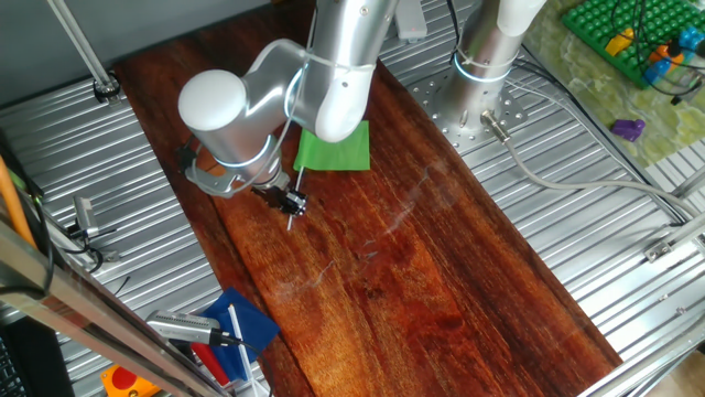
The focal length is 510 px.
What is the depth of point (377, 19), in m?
0.65
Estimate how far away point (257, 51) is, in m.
0.73
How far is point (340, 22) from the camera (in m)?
0.64
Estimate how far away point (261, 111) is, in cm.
71.6
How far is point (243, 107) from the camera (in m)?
0.69
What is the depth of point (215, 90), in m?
0.65
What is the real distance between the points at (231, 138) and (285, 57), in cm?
13.7
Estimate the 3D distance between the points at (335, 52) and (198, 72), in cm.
18.1
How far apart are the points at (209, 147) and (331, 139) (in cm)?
17.7
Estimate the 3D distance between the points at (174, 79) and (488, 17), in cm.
59.0
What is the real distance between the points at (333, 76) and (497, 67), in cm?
50.0
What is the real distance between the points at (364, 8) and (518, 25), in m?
0.44
